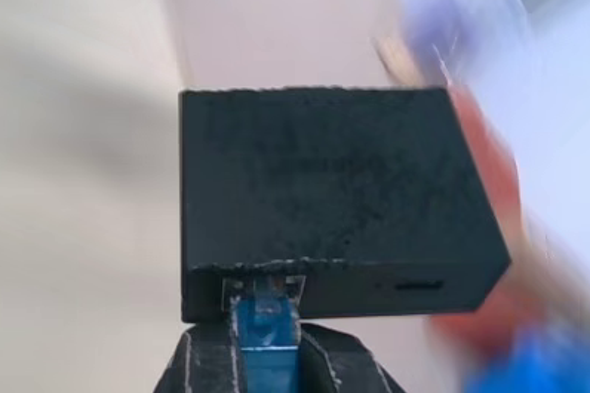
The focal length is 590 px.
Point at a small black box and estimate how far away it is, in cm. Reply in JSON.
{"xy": [347, 189], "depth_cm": 9.8}
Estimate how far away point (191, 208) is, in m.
0.096
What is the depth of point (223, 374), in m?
0.076
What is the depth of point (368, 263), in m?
0.091
